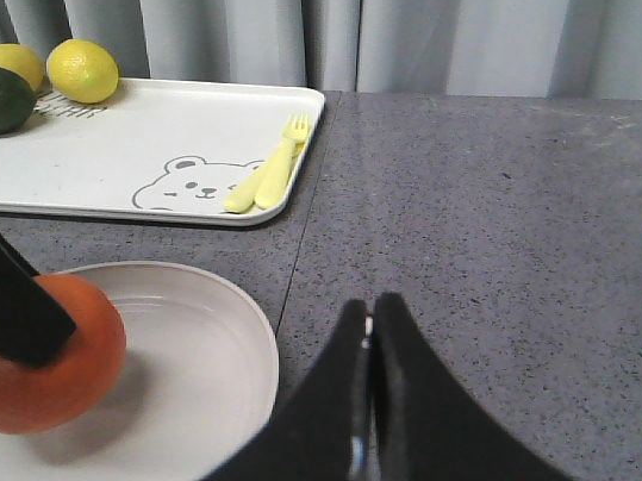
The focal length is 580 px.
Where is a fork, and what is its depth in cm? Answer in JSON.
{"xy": [273, 186], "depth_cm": 48.2}
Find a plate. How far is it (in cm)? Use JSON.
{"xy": [191, 397], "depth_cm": 31.6}
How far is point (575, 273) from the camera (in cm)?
41.2
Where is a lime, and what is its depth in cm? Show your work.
Pixel: (13, 99)
Edges: (13, 72), (13, 130)
Size in pixels = 130 - 72 = 58 px
Real size ≈ 5.6 cm
Depth = focal length × real size / size in pixels = 580 × 5.6 / 58 = 56.0 cm
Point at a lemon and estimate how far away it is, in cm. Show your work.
Pixel: (82, 70)
Edges: (62, 92), (105, 48)
Size in pixels = √((105 - 62)² + (92 - 48)²) = 62 px
Real size ≈ 6.5 cm
Depth = focal length × real size / size in pixels = 580 × 6.5 / 62 = 60.8 cm
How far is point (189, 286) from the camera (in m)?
0.365
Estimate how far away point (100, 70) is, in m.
0.616
